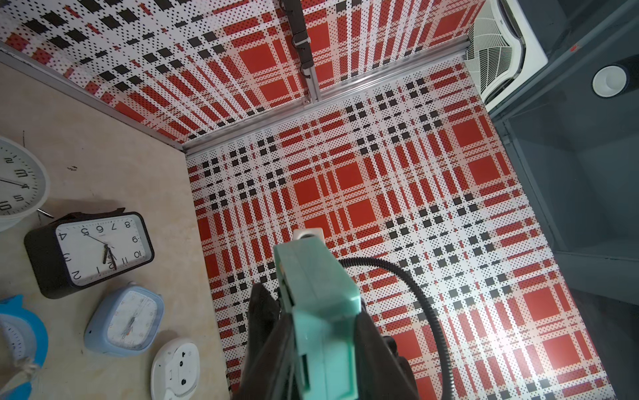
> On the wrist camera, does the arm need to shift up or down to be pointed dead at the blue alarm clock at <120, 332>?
down
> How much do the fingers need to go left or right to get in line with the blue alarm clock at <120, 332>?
0.320m to the left
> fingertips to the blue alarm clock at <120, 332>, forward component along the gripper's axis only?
0.165m
